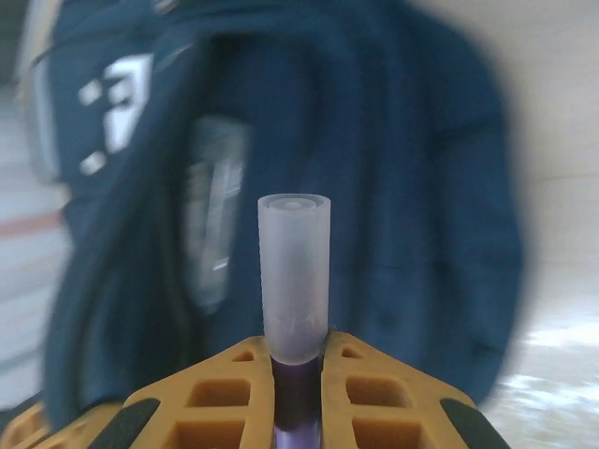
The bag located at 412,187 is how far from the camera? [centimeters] 19.6
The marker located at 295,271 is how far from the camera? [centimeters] 7.5
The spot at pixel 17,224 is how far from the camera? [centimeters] 66.4
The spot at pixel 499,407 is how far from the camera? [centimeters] 22.7
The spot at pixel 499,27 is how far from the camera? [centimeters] 17.8
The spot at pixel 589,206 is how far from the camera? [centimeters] 17.3
